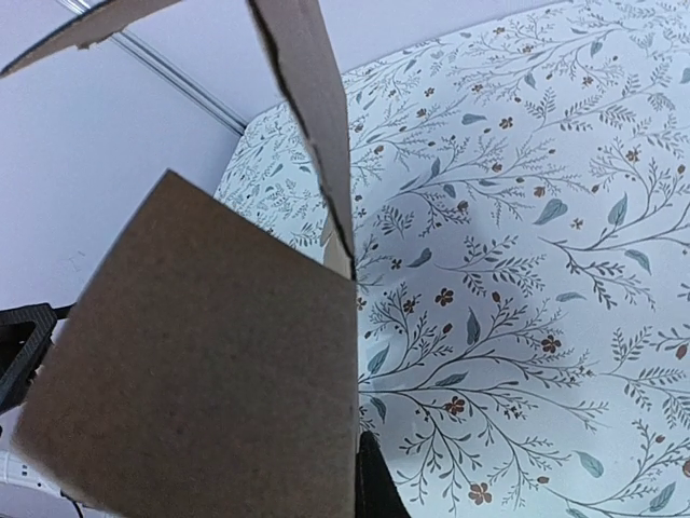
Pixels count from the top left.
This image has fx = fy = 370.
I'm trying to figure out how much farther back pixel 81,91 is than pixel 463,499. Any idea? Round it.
33 cm.
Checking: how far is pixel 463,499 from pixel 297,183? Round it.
47 cm.
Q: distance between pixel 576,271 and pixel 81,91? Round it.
86 cm.
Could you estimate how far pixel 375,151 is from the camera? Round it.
47 cm.
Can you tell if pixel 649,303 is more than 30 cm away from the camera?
No.
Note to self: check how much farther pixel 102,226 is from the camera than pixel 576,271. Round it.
36 cm.
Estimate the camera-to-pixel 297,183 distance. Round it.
55 cm.
